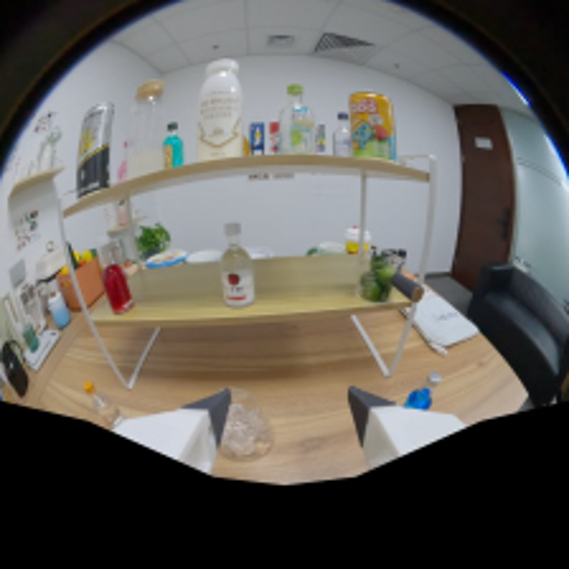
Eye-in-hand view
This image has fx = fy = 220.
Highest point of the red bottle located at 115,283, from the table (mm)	226
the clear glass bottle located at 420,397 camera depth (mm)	228
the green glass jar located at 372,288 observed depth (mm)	260
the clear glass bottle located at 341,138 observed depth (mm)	272
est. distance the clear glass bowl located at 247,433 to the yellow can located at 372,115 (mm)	379
